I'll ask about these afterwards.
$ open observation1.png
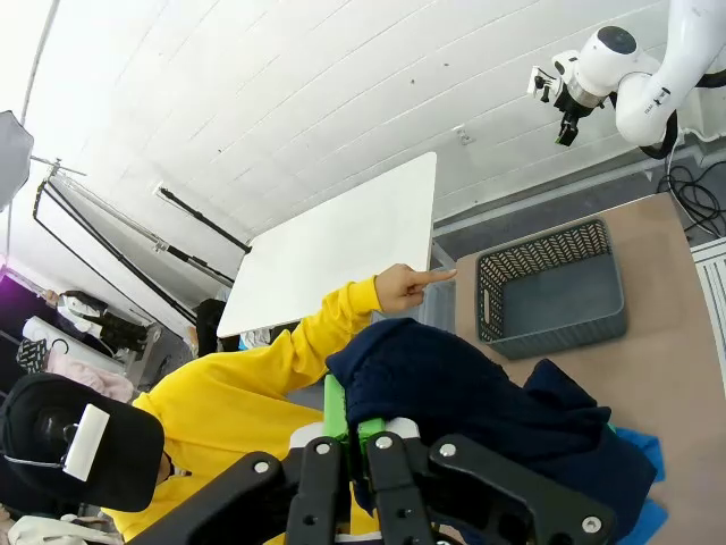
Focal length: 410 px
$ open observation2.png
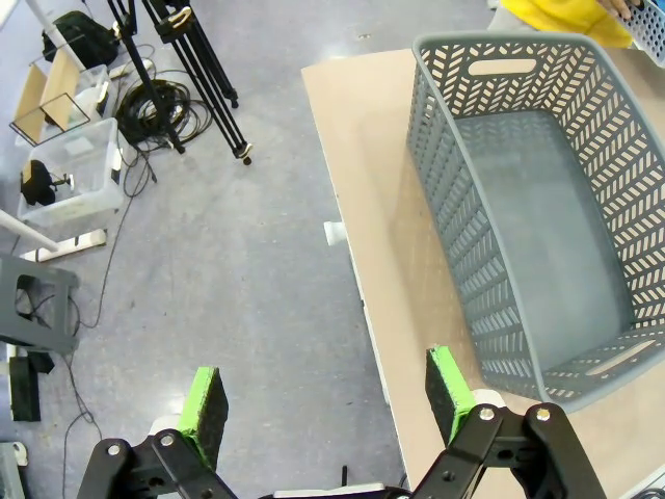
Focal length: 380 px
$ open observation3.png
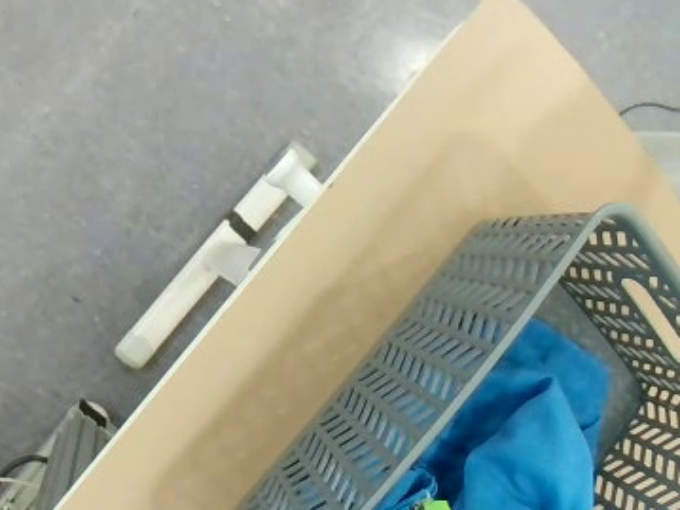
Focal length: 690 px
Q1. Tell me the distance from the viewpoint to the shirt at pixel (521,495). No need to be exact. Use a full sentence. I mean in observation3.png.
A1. Measured from the camera, the shirt at pixel (521,495) is 0.3 metres away.

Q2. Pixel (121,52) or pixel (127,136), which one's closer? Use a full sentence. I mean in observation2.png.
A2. In the depth comparison of pixel (127,136) and pixel (121,52), the closer one is pixel (127,136).

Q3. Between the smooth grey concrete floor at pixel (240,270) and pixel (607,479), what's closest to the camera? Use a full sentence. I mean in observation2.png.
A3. Of the smooth grey concrete floor at pixel (240,270) and pixel (607,479), the shallower in depth is pixel (607,479).

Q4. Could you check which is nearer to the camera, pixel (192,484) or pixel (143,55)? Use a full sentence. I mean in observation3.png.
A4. Weighing pixel (192,484) against pixel (143,55) for camera distance, the nearer is pixel (192,484).

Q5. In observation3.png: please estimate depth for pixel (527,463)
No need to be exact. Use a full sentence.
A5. The distance from the camera to pixel (527,463) is 0.3 metres.

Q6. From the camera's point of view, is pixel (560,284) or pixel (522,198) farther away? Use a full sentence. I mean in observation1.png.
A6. Between pixel (522,198) and pixel (560,284), the object deeper in the scene is pixel (522,198).

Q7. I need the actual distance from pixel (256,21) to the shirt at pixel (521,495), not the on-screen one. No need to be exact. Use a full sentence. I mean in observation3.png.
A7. The estimated distance from the shirt at pixel (521,495) to pixel (256,21) is 1.1 metres.

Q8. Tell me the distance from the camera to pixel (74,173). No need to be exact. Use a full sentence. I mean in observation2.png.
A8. The depth at pixel (74,173) is 1.4 metres.

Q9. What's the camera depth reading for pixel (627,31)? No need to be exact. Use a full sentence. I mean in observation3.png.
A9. From where the picture was taken, pixel (627,31) is about 1.5 metres away.

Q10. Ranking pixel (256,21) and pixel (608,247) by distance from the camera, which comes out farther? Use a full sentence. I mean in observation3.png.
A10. Seen from the camera, of pixel (256,21) and pixel (608,247) the further one is pixel (256,21).

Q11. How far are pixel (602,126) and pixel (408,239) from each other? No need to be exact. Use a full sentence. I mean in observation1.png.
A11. The direct distance between pixel (602,126) and pixel (408,239) works out to 1.2 metres.

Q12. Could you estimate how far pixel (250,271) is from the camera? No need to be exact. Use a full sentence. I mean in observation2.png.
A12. Pixel (250,271) sits 1.3 metres from the camera.

